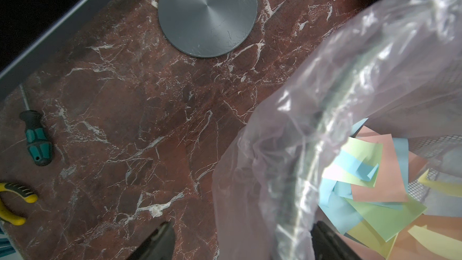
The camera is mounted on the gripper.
Could you tell me how far to the left or right the screwdriver seen at (37, 140) is from the fingers? (in mm) Left by 363 millimeters.
if the hand moves 330 millimeters straight ahead, does it still fall short of the screwdriver seen at (37, 140)
Write 1 for yes and 0 for no. 0
